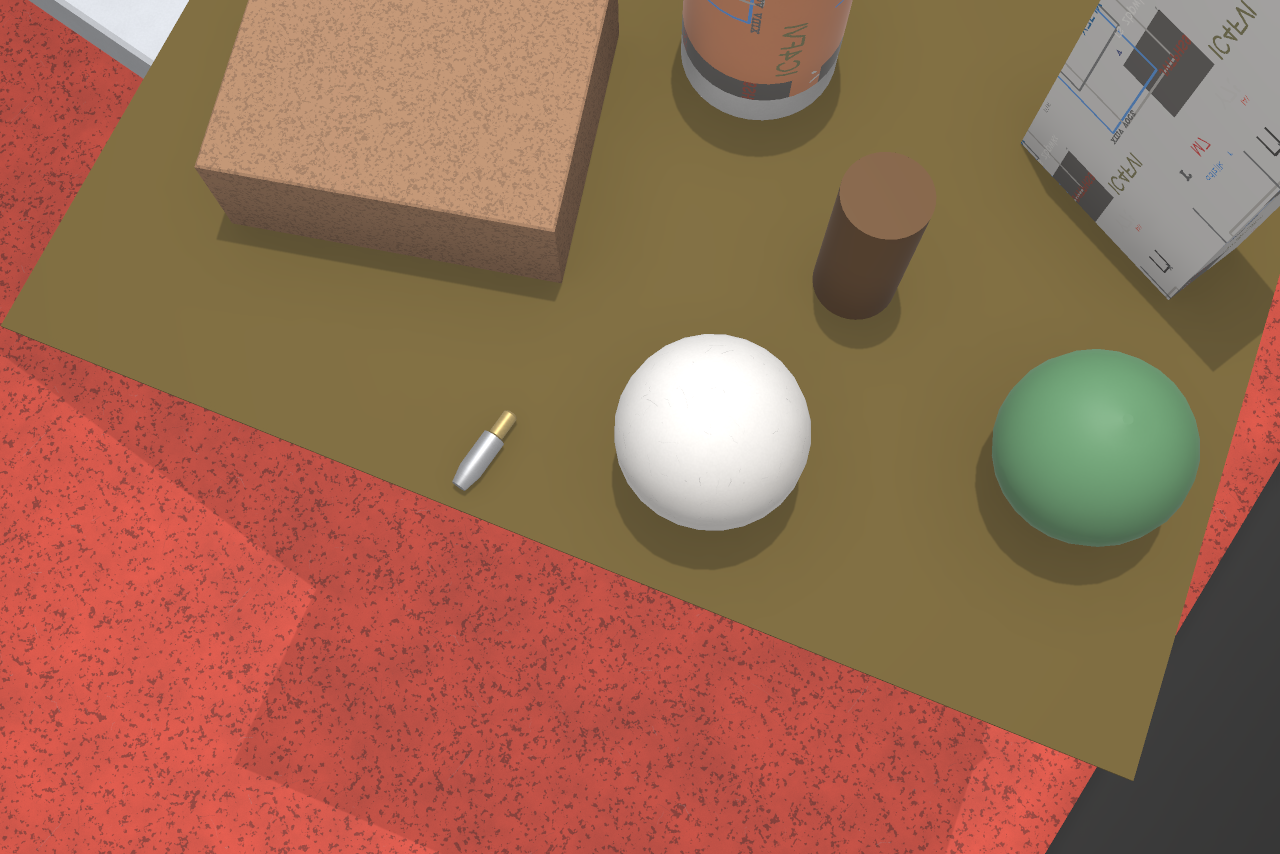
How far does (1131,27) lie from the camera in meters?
0.425

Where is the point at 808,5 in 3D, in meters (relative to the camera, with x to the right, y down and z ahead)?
(0.057, -0.143, 0.453)

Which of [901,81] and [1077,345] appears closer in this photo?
[1077,345]

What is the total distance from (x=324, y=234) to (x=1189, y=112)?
1.005 feet

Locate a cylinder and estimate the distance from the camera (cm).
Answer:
[872, 234], 43.2 cm

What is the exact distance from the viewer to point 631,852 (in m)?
1.203

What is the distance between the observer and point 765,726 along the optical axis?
4.050 feet

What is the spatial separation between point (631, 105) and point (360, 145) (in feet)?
0.376

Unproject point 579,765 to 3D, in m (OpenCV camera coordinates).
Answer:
(-0.056, 0.312, 1.224)

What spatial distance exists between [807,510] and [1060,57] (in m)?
0.214

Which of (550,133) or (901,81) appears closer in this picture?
(550,133)

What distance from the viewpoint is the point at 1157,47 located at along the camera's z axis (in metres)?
0.421

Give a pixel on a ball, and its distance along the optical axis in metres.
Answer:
[712,432], 0.418 metres

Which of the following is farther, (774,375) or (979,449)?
(979,449)

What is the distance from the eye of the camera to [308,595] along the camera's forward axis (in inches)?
49.97

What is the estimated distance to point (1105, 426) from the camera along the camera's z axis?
41.9 centimetres

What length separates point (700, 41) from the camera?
1.618ft

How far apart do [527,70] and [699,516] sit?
17.3cm

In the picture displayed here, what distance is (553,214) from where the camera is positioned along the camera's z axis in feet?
1.510
